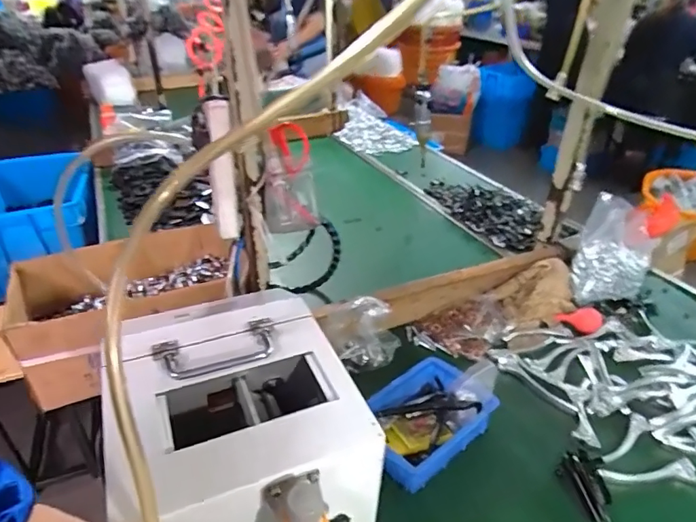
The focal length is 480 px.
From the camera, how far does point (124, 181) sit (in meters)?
1.528

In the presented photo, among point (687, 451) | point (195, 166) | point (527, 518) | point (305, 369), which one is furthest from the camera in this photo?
point (687, 451)

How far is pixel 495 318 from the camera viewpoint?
3.051ft

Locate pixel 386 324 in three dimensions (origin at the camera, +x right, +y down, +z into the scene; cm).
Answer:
(7.0, 11.8, 87.8)

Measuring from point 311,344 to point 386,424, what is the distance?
0.265 m

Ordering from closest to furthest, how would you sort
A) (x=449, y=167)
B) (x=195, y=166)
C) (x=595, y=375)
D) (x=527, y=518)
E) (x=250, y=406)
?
(x=195, y=166)
(x=250, y=406)
(x=527, y=518)
(x=595, y=375)
(x=449, y=167)

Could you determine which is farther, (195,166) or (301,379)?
(301,379)

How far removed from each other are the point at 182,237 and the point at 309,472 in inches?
25.91

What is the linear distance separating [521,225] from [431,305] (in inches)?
17.99

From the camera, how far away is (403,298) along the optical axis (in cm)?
88.2

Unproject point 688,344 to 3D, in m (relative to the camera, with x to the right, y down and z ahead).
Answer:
(0.613, 0.151, 0.868)

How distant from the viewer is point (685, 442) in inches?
28.05

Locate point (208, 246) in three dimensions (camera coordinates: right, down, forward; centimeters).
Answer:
(-28.3, -2.9, 95.8)

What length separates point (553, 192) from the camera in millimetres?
1039

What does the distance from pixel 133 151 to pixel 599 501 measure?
59.64 inches

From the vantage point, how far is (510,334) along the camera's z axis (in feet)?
2.956

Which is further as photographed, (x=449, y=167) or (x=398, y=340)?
(x=449, y=167)

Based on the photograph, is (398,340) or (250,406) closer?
(250,406)

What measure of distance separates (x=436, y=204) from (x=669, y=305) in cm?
60.3

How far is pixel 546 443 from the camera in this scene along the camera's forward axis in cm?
71.7

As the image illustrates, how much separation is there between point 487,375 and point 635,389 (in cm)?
26.7

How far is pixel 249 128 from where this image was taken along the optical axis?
32.1cm

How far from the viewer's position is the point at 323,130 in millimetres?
1839
